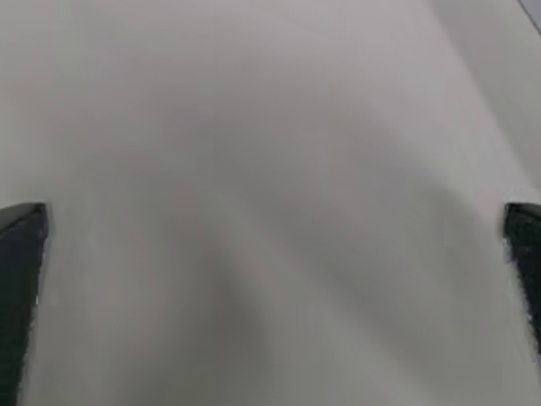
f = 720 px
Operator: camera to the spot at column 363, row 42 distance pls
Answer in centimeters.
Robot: I'd estimate 16 centimeters.
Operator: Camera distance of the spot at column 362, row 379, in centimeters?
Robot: Maybe 12 centimeters.
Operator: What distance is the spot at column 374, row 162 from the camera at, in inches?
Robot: 6 inches or so.
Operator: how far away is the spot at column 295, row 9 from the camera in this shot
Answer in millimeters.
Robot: Close to 156 millimeters.
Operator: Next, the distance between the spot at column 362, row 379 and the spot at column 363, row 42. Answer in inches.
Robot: Somewhere around 3 inches.
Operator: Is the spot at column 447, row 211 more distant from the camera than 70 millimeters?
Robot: Yes.
